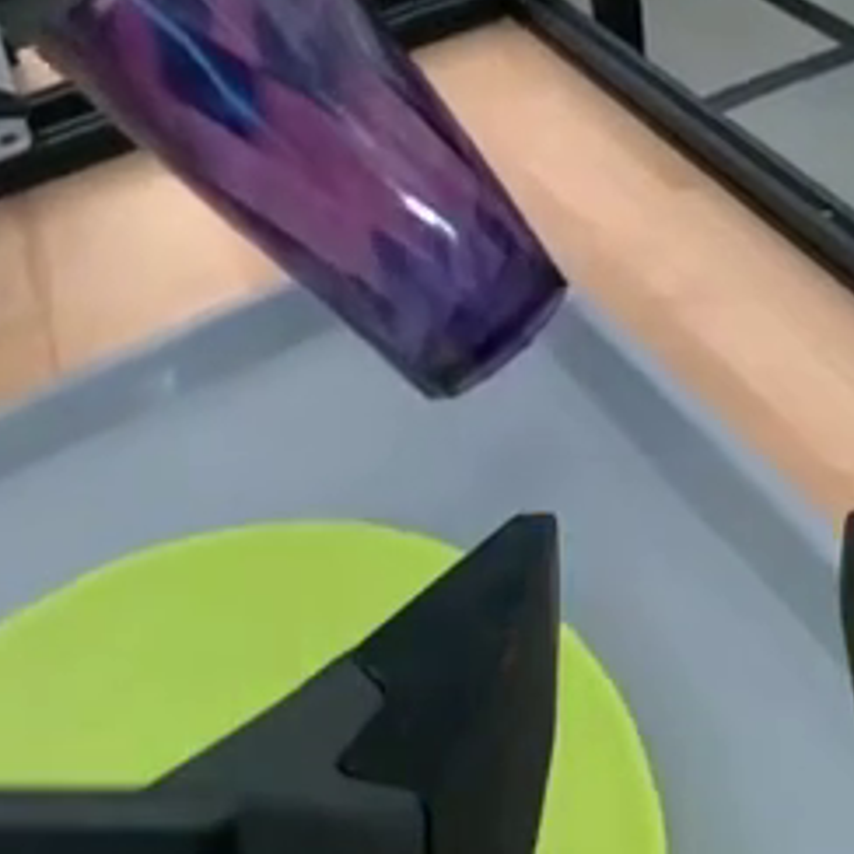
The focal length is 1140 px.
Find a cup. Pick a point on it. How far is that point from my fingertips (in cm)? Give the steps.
Where the fingertips would meet: pixel (697, 555), depth ≈ 10.9 cm
Cup: pixel (218, 40), depth ≈ 30.7 cm
Forward = object depth - fingertip depth = 30.7 - 10.9 = 19.8 cm
Right of the fingertips ≈ -11.1 cm
Down from the fingertips ≈ -10.6 cm
Straight-line distance = √(forward² + right² + down²) = √(19.8² + (-11.1)² + (-10.6)²) = 25.1 cm
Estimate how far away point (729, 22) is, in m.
2.50
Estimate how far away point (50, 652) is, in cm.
35.4
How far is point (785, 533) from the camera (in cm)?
35.8
